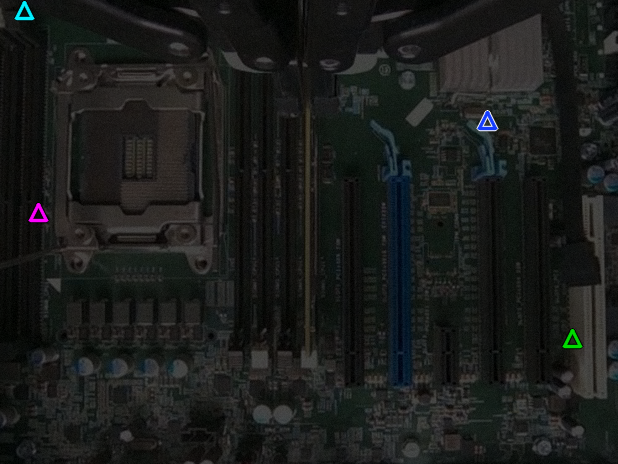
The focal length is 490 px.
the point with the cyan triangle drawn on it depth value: 23.1 centimetres
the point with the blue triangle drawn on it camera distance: 21.7 centimetres
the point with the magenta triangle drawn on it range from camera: 22.6 centimetres
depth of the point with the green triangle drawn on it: 20.3 centimetres
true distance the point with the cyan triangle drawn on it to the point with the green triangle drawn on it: 28.6 centimetres
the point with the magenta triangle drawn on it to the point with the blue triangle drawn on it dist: 20.6 centimetres
